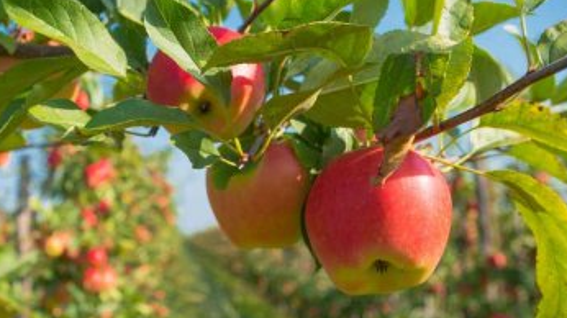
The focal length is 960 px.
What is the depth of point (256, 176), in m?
0.527
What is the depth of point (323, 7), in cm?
47.8
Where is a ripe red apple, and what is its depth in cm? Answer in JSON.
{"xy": [379, 222], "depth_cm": 49.9}
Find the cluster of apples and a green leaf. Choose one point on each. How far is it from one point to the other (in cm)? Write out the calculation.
Cluster of apples: at (322, 205), depth ≈ 50.6 cm
Green leaf: at (551, 251), depth ≈ 51.1 cm
Difference in the image plane ≈ 12.5 cm
Depth difference = 51.1 - 50.6 = 0.5 cm
Distance = sqrt(difference in the image plane^2 + depth difference^2) = sqrt(12.5^2 + 0.5^2) = 12.5 cm
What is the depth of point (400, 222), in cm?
49.9
